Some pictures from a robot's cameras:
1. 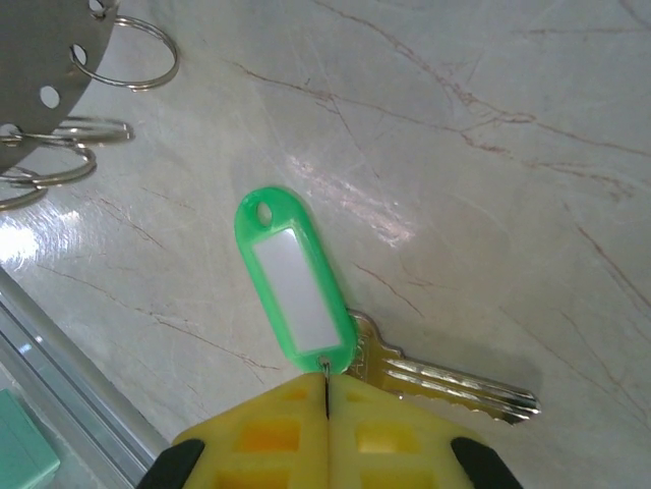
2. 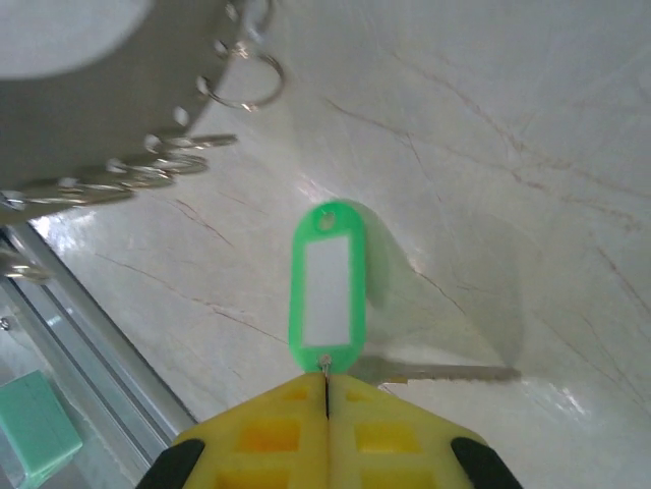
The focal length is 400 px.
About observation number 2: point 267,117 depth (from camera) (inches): 4.9
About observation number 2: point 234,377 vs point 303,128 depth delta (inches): 1.8
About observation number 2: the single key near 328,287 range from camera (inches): 4.3
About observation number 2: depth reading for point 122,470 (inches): 9.6
